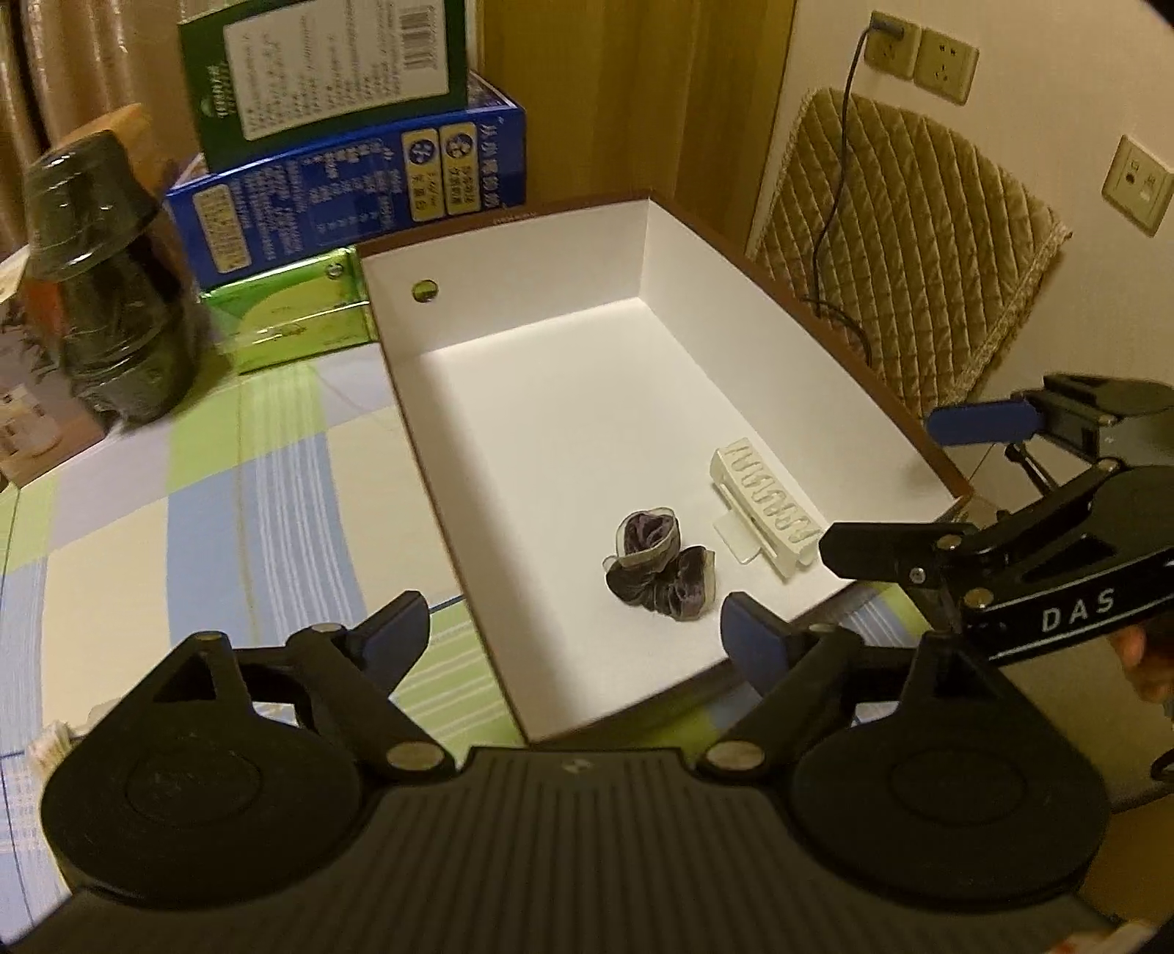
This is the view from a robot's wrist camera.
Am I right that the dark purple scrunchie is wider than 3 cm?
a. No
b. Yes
b
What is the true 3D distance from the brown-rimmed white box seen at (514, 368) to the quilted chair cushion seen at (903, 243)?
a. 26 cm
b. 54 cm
b
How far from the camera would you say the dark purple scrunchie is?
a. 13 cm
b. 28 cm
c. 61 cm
b
